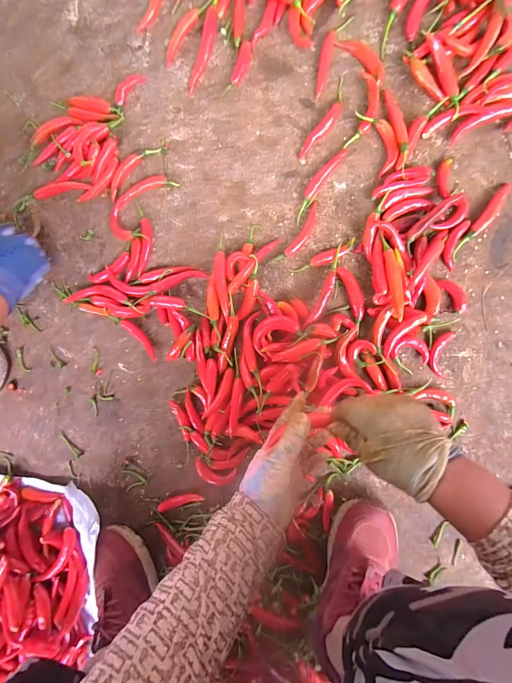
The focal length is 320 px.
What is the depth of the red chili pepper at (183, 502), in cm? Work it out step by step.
Opposite edges: (156, 509), (203, 497)
Actual span: about 8.1 cm
Apparent span = sqrt((203 - 156)^2 + (509 - 497)^2) = 49 px
Distance = focal length * actual span / apparent span = 320 * 8.1 / 49 = 52.9 cm
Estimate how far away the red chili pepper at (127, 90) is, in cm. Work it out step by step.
Opposite edges: (141, 75), (115, 104)
Actual span: about 6.5 cm
Apparent span = sqrt((141 - 115)^2 + (104 - 75)^2) = 39 px
Distance = focal length * actual span / apparent span = 320 * 6.5 / 39 = 53.3 cm
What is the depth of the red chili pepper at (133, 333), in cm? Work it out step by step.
Opposite edges: (106, 310), (156, 361)
Actual span: about 11.9 cm
Apparent span = sqrt((156 - 106)^2 + (361 - 310)^2) = 71 px
Distance = focal length * actual span / apparent span = 320 * 11.9 / 71 = 53.6 cm
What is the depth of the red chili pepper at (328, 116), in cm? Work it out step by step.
Opposite edges: (343, 79), (298, 159)
Actual span: about 14.3 cm
Apparent span = sqrt((343 - 298)^2 + (159 - 79)^2) = 92 px
Distance = focal length * actual span / apparent span = 320 * 14.3 / 92 = 49.7 cm
